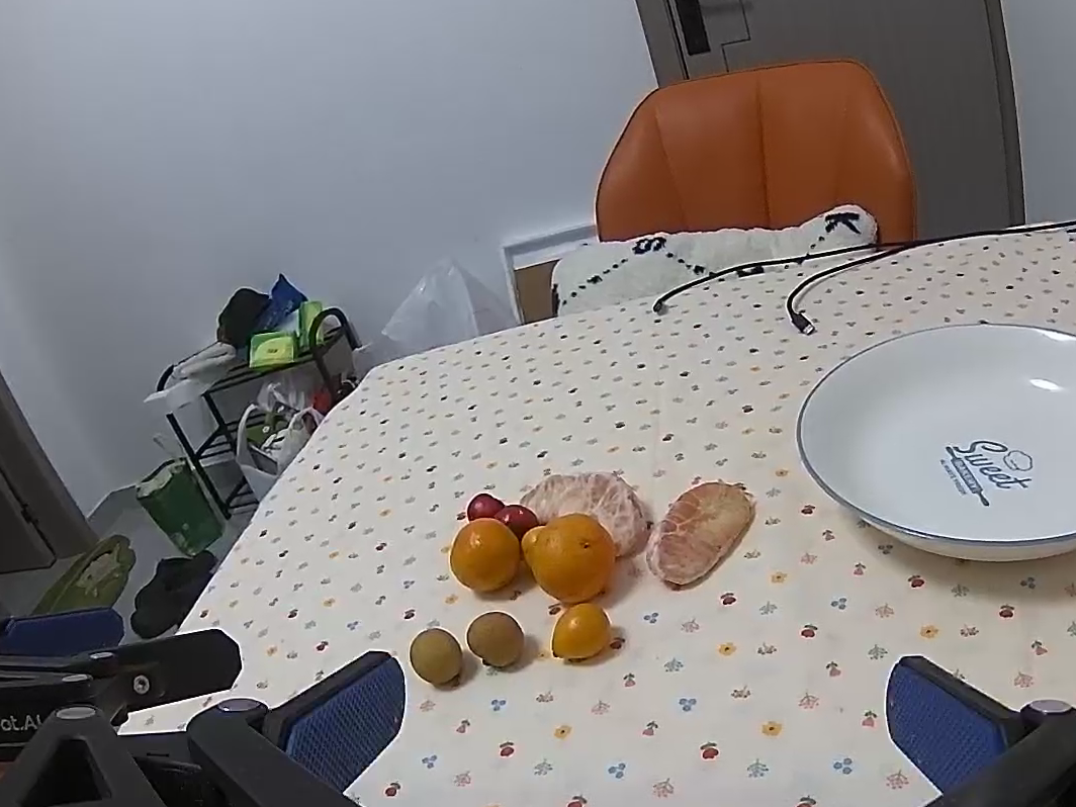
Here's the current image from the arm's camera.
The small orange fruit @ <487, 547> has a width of 37 mm.
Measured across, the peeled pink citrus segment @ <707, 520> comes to 37 mm.
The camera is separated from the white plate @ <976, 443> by 387 mm.
